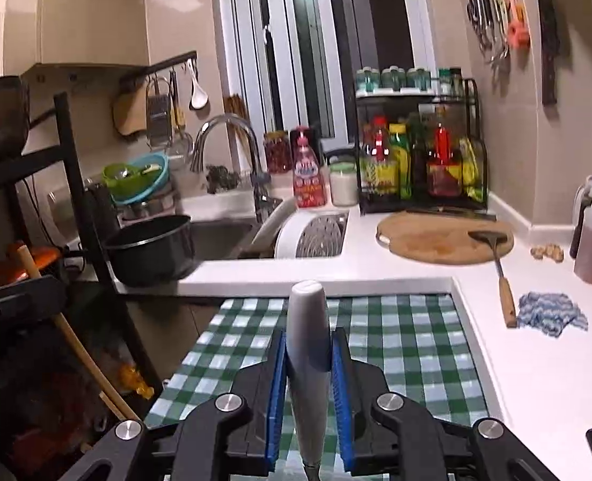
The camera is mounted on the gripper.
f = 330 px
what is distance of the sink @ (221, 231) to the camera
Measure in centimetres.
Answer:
Close to 108.7 cm.
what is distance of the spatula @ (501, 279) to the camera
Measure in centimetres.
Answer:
Close to 49.9 cm.
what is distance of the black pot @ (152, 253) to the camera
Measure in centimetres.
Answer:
Close to 66.5 cm.
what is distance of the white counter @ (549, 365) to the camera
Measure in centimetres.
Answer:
Close to 31.9 cm.
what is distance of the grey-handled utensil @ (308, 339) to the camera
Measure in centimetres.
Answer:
Close to 10.6 cm.
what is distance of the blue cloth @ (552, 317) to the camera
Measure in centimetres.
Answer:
Close to 37.8 cm.
